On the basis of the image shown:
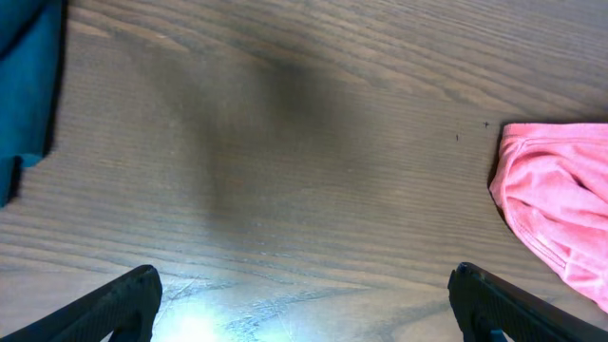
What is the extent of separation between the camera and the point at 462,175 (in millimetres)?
295

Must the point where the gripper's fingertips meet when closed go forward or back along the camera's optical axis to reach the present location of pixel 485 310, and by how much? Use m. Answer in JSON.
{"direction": "back", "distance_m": 0.017}

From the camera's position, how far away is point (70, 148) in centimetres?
22.8

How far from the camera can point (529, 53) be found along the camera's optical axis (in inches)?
13.31

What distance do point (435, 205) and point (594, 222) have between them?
18.0 cm

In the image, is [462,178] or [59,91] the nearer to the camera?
[59,91]

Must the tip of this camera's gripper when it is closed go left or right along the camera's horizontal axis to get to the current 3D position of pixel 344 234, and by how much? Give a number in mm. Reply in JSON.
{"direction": "right", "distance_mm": 33}

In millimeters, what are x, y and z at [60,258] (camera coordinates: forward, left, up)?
(215, 174, -62)

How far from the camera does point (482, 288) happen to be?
8.0 centimetres

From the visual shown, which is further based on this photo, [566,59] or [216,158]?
[566,59]

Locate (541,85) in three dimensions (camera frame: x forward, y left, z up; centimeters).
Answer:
(33.5, -25.8, 9.5)

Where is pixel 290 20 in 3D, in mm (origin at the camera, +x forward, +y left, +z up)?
(283, 15, 139)

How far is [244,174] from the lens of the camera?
0.25 metres

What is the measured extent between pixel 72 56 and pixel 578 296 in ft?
1.65

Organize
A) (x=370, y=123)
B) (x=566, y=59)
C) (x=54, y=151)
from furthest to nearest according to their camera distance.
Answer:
(x=566, y=59)
(x=370, y=123)
(x=54, y=151)

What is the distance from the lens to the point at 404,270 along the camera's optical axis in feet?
0.88

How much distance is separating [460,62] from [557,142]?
0.13 metres

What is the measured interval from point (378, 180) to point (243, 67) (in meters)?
0.15

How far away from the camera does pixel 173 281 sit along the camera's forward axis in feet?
0.75

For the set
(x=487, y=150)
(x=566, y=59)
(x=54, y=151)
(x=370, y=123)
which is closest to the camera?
(x=54, y=151)

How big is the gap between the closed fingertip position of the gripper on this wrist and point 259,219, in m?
0.16

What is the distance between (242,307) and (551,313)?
0.21 m

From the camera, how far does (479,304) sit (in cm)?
8.1

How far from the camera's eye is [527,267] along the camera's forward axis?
293 mm

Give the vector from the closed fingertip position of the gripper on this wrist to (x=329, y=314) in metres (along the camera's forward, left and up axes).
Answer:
(0.153, -0.019, -0.082)

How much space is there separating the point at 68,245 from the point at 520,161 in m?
0.40
